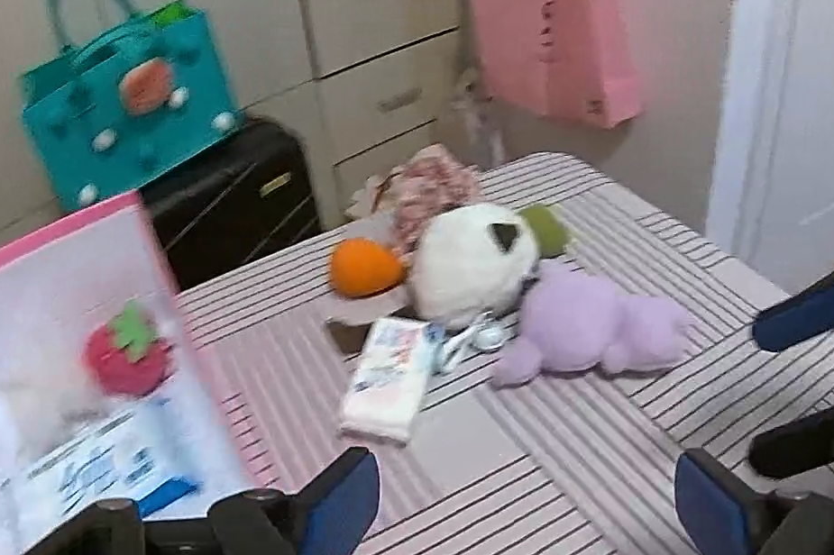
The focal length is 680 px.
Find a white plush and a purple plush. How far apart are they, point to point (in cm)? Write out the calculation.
White plush: at (466, 274), depth ≈ 39.9 cm
Purple plush: at (581, 322), depth ≈ 39.2 cm
Difference across the image ≈ 7.4 cm
Depth difference = 39.9 - 39.2 = 0.7 cm
Straight-line distance = sqrt(difference across the image^2 + depth difference^2) = sqrt(7.4^2 + 0.7^2) = 7.4 cm
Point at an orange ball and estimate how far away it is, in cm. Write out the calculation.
Position in the image: (361, 266)
Opposite edges: (367, 239), (367, 295)
Apparent span = 295 - 239 = 56 px
Actual span ≈ 3.9 cm
Depth = focal length * actual span / apparent span = 680 * 3.9 / 56 = 47.4 cm
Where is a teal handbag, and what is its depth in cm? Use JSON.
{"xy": [125, 107], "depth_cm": 76.5}
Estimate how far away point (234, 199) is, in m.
0.911
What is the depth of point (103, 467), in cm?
32.4
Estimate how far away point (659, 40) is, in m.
0.953
